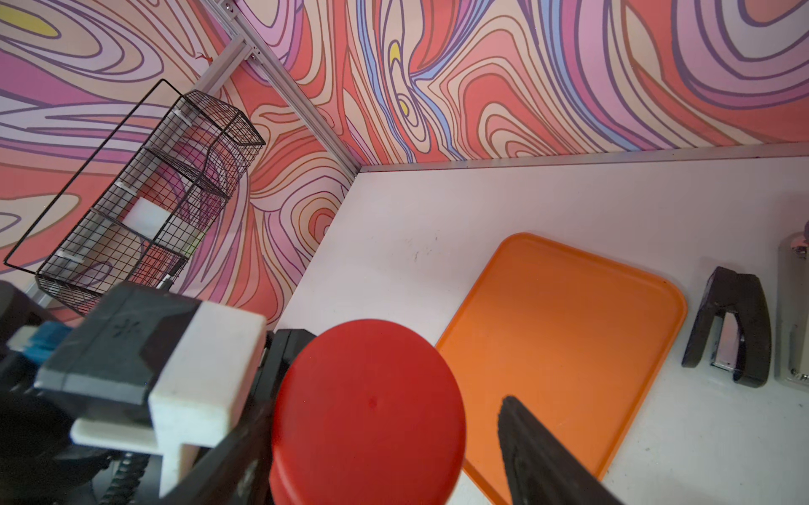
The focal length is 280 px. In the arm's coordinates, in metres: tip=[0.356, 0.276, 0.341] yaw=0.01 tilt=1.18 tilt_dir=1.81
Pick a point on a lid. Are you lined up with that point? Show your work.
Lid: pixel (367, 414)
Spot straight below the gripper: (392, 413)
Offset right in the image ≈ -0.002 m
Offset up in the image ≈ -0.002 m
Image right, in the arm's axes = (cos(yaw), sin(yaw)) = (cos(0.01), sin(0.01)) = (1.000, 0.010)
Image up, in the arm's axes = (-sin(yaw), cos(yaw)) = (-0.010, 1.000)
Move = offset right * image right + offset up * image up = -0.002 * (1.000, 0.010) + (-0.002) * (-0.010, 1.000) = (-0.002, -0.002) m
Target = tip + move = (0.356, 0.276) + (-0.002, -0.002) = (0.354, 0.274) m
Distance to move = sqrt((-0.002)^2 + (-0.002)^2) = 0.003 m
Lined up (within 0.02 m)? 0.003 < 0.02, so yes
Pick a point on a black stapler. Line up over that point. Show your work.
Black stapler: pixel (727, 325)
Spot straight below the gripper: (392, 413)
Offset right in the image ≈ 0.211 m
Offset up in the image ≈ 0.102 m
Image right, in the arm's axes = (cos(yaw), sin(yaw)) = (cos(0.01), sin(0.01)) = (1.000, 0.010)
Image up, in the arm's axes = (-sin(yaw), cos(yaw)) = (-0.010, 1.000)
Move = offset right * image right + offset up * image up = 0.211 * (1.000, 0.010) + 0.102 * (-0.010, 1.000) = (0.210, 0.104) m
Target = tip + move = (0.356, 0.276) + (0.210, 0.104) = (0.566, 0.380) m
Distance to move = sqrt(0.210^2 + 0.104^2) = 0.234 m
Lined up to begin with (within 0.02 m)? 0.234 >= 0.02, so no
